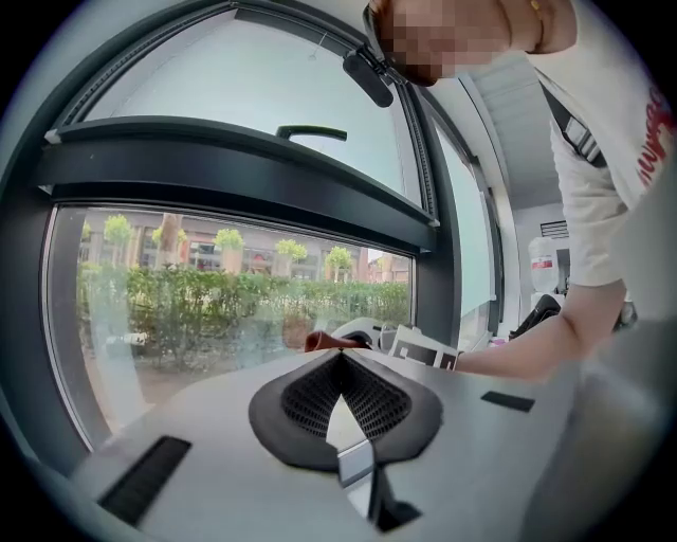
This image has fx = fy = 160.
(1) What is the Euclidean distance between the spot at pixel [274, 250] and the spot at pixel [459, 199] in centimeters? Leave out the unit.
Solution: 107.3
(2) Using depth, how far is the spot at pixel [355, 252] from the spot at pixel [288, 209] in centimeters? Leave out the unit.
Solution: 19.7
(3) Which of the spot at pixel [274, 250] and the spot at pixel [459, 199] is the camera farther from?
Solution: spot at pixel [459, 199]
(4) Determine the distance from the spot at pixel [373, 131] to the spot at pixel [423, 250]. Report lengths in centimeters. Leave out the unit.
Solution: 40.1
(5) Which is nearer to us in this shot, the spot at pixel [373, 131] or the spot at pixel [409, 201]?
Solution: spot at pixel [409, 201]
(6) Which would the camera see as farther away: the spot at pixel [355, 252] or the spot at pixel [423, 250]?
Solution: spot at pixel [423, 250]
(7) What's the range from the camera to the spot at pixel [288, 209] in centimeters? Leave out the unit.
Solution: 21.3
